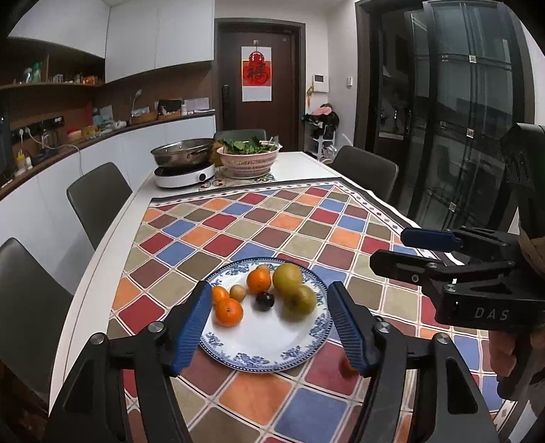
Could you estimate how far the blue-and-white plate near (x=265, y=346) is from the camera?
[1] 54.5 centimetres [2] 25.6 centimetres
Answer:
[2]
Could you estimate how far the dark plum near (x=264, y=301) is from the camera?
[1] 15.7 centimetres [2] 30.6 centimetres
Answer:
[2]
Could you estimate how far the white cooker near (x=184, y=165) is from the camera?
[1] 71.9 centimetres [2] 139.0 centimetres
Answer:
[1]
